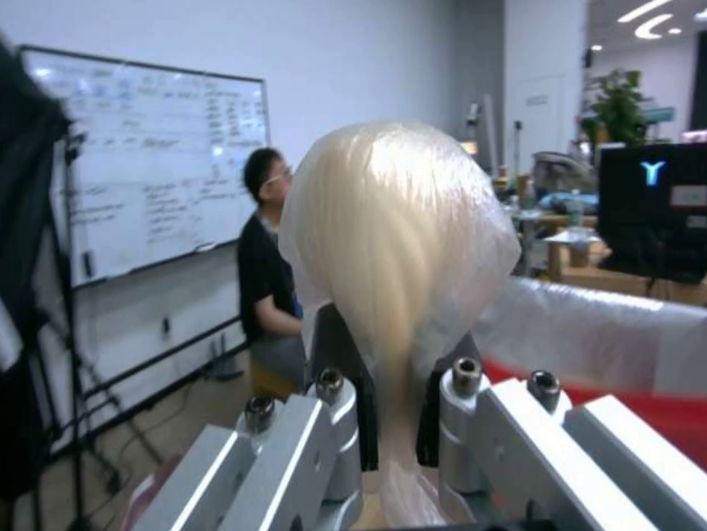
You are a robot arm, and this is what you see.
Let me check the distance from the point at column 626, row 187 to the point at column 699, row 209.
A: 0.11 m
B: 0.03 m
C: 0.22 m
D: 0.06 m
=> C: 0.22 m
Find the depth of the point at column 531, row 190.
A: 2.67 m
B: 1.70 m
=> A: 2.67 m
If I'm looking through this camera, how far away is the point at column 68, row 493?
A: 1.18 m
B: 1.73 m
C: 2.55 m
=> B: 1.73 m
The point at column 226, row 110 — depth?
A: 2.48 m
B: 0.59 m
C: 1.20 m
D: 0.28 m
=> A: 2.48 m
